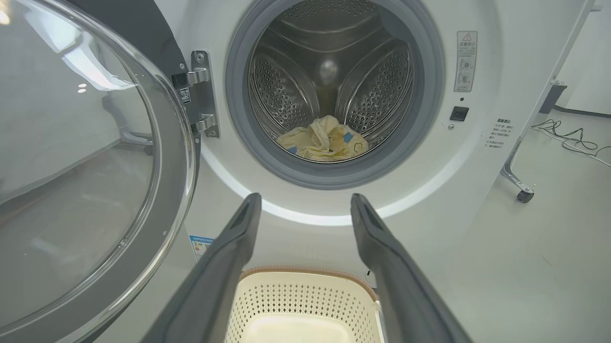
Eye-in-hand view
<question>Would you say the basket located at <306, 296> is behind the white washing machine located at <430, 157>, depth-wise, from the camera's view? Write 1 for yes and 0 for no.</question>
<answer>1</answer>
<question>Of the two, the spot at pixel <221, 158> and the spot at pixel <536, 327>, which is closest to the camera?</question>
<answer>The spot at pixel <221, 158>.</answer>
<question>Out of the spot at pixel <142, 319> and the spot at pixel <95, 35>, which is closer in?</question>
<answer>The spot at pixel <95, 35>.</answer>
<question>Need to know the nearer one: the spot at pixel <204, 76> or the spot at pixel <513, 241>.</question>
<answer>The spot at pixel <204, 76>.</answer>
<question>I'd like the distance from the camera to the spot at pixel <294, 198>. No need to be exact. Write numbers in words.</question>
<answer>Forty-six centimetres.</answer>
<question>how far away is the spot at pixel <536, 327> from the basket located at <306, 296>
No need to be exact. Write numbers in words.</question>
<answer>Fifty-five centimetres.</answer>
